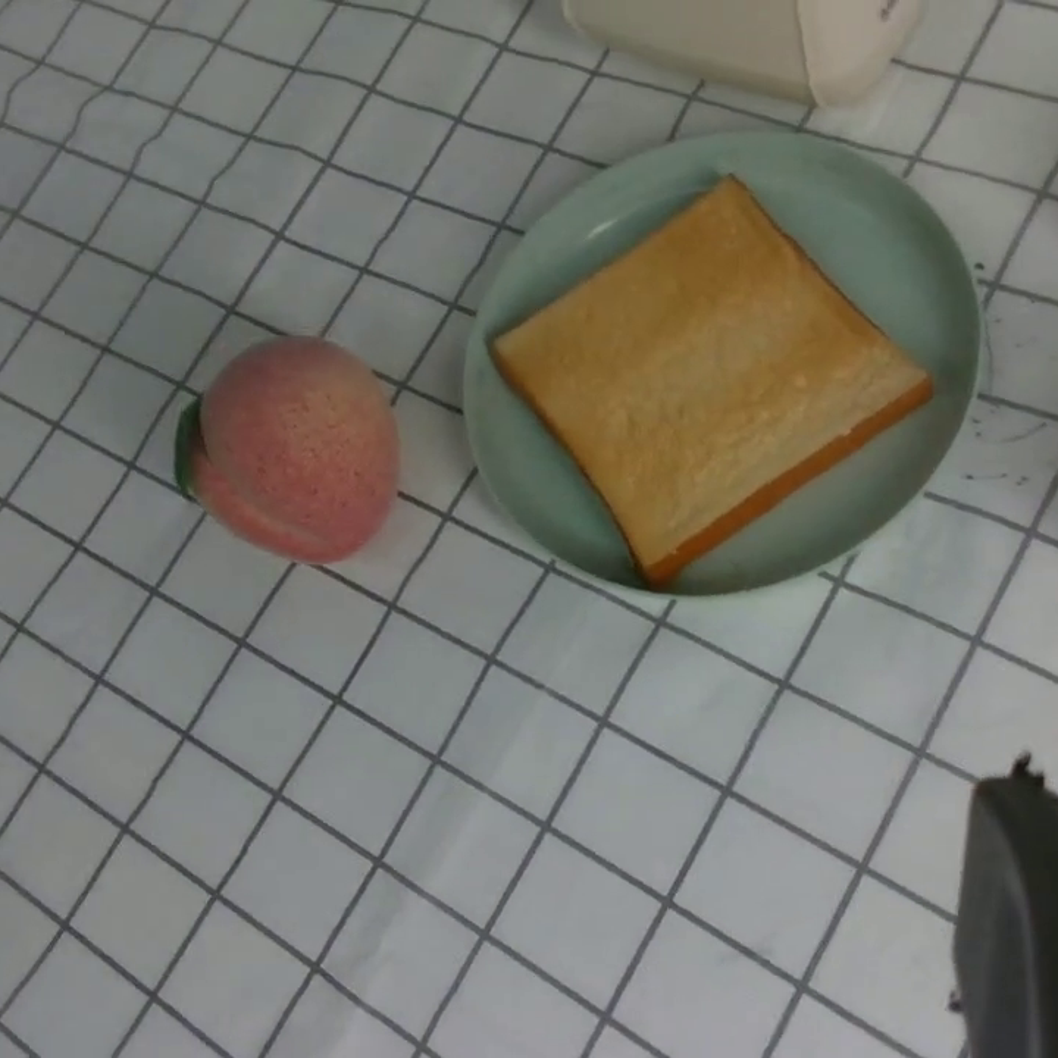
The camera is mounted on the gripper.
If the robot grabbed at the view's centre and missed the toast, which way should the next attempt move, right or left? Right
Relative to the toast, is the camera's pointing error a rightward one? No
